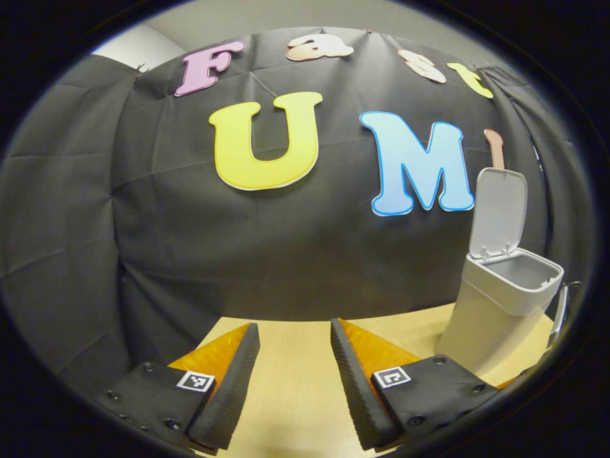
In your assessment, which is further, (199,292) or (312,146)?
(199,292)

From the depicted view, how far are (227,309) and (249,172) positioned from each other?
20.22 inches

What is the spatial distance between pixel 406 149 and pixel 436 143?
12.8 centimetres

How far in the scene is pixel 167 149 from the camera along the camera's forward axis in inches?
20.54

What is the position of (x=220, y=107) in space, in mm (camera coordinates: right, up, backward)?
(-261, 448, -504)

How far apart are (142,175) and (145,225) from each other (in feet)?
0.691

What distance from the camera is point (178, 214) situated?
554 millimetres

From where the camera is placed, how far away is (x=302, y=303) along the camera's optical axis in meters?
0.600

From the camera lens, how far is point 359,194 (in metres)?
0.521

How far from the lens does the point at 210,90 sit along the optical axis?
19.38 inches

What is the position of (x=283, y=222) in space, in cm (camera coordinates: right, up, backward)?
(-5.9, 1.9, -54.8)

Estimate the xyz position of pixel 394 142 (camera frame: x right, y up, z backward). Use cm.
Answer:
(25.3, 27.5, -48.0)

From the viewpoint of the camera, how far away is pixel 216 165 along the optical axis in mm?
522

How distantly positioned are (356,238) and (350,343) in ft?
1.500

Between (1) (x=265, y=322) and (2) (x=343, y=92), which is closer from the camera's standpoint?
(2) (x=343, y=92)

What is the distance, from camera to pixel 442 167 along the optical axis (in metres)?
0.487

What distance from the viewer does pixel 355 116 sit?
1.602 feet

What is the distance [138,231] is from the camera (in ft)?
1.857

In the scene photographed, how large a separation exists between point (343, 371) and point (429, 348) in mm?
542

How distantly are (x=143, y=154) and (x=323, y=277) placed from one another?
794 mm
